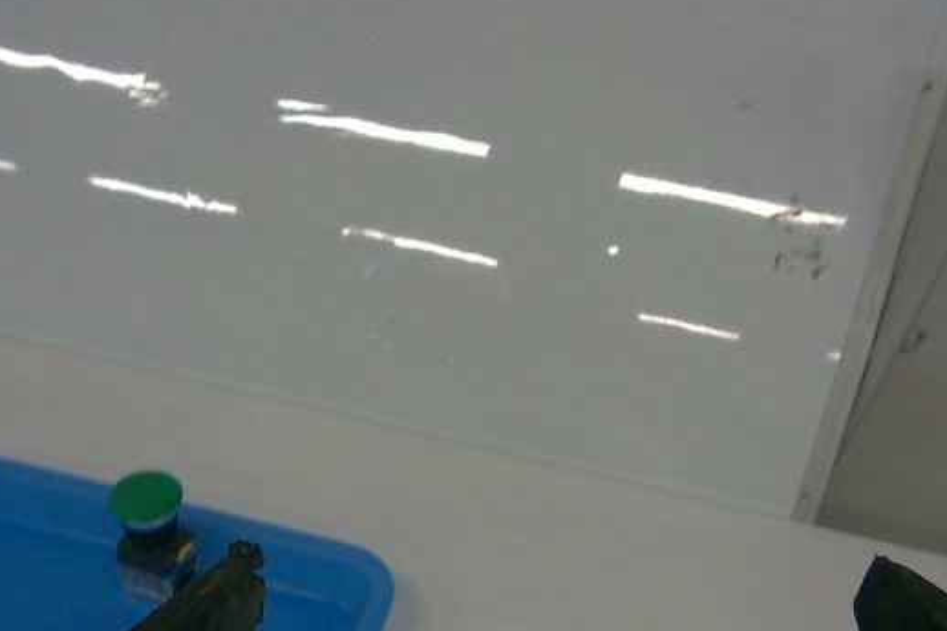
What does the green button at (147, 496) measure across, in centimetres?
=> A grasp on the green button at (147, 496) requires a jaw opening of about 3.8 centimetres.
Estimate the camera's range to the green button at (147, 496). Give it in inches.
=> Along the camera's viewing axis, the green button at (147, 496) is 15.7 inches out.
